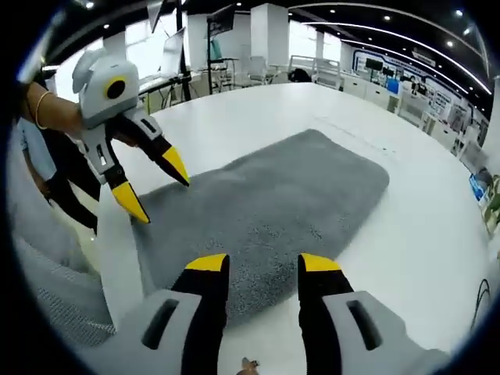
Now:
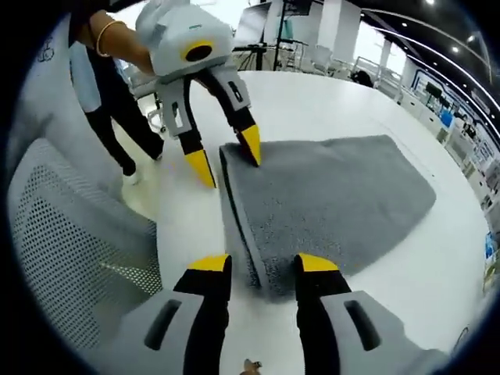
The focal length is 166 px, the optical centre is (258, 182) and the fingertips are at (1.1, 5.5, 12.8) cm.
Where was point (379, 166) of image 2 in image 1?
[312, 162]
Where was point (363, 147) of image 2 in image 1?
[290, 148]
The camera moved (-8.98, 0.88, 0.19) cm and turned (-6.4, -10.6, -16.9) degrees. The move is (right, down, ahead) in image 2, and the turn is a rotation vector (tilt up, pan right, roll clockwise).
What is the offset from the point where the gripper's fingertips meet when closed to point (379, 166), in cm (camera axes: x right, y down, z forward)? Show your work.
In image 1: (312, 162)
Lens distortion: too large to triangulate
Depth ≈ 22.4 cm
Right of the camera ≈ 20.3 cm
Down from the camera ≈ -2.6 cm
Offset = (right, down, depth) − fingertips = (20.3, -2.6, 22.4) − (1.1, 5.5, 12.8) = (19.2, -8.1, 9.6) cm
Is that point where the fingertips would close? no
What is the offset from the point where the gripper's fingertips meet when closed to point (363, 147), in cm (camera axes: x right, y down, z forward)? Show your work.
In image 1: (290, 148)
Lens distortion: too large to triangulate
Depth ≈ 25.1 cm
Right of the camera ≈ 19.0 cm
Down from the camera ≈ -6.3 cm
Offset = (right, down, depth) − fingertips = (19.0, -6.3, 25.1) − (1.1, 5.5, 12.8) = (17.9, -11.8, 12.3) cm
Is that point where the fingertips would close? no
